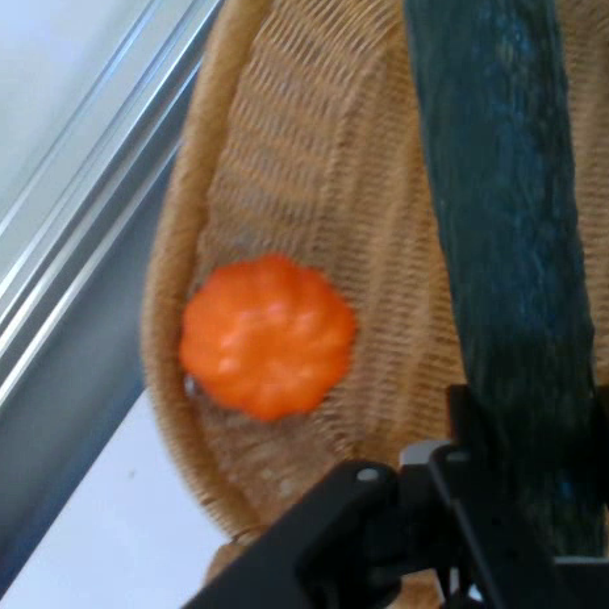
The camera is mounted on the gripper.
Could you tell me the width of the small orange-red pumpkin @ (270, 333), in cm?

About 7.9 cm, judging by the image.

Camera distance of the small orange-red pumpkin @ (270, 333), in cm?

Roughly 36.7 cm from the viewpoint.

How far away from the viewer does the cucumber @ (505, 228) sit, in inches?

6.1 in, roughly.

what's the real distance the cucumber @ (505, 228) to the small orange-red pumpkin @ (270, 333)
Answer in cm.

22.8 cm or so.

